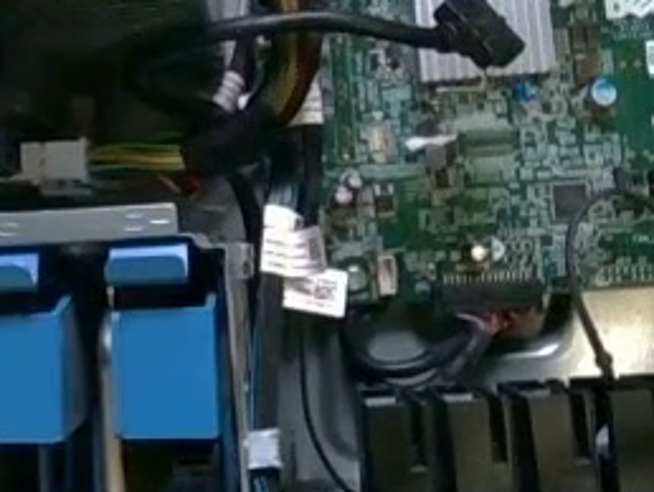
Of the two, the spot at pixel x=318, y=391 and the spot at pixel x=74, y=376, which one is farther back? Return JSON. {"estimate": "spot at pixel x=318, y=391"}
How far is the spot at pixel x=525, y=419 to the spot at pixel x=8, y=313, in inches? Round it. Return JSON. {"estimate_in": 6}
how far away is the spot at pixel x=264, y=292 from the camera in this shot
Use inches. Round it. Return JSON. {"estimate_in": 11}
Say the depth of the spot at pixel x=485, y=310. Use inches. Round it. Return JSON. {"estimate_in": 14}
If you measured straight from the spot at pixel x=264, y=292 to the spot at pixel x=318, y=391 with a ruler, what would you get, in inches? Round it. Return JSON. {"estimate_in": 3}
